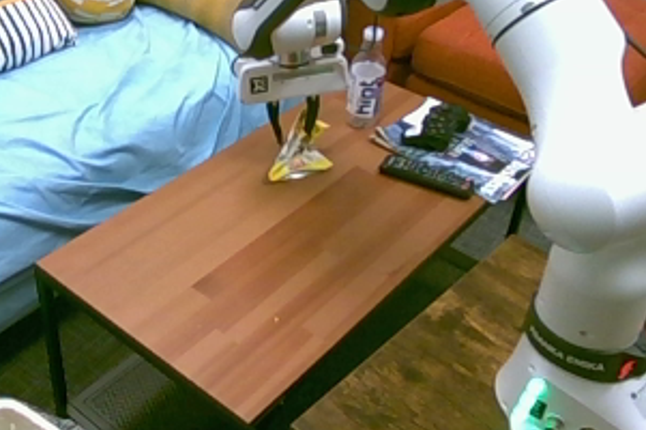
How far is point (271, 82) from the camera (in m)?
1.47
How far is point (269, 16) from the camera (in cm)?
123.6
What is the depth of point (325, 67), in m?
1.48
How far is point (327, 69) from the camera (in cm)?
147.9
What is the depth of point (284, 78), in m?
1.48
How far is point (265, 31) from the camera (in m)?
1.26
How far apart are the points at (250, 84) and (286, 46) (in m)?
0.18
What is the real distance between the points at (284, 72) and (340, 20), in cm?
18.1
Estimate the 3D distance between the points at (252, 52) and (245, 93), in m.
0.18
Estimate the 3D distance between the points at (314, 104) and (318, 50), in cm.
11.5
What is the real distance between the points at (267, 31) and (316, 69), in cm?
24.7
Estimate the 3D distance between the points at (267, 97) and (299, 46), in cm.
18.7
